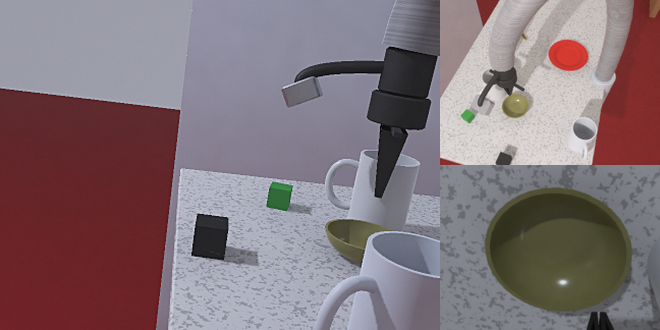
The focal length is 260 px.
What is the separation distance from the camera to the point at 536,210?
16.6cm

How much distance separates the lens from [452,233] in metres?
0.191

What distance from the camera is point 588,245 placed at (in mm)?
177

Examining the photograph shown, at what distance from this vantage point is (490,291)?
0.709 ft

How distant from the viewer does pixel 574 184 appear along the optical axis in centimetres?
16.0

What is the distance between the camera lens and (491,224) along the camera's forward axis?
15.2 cm
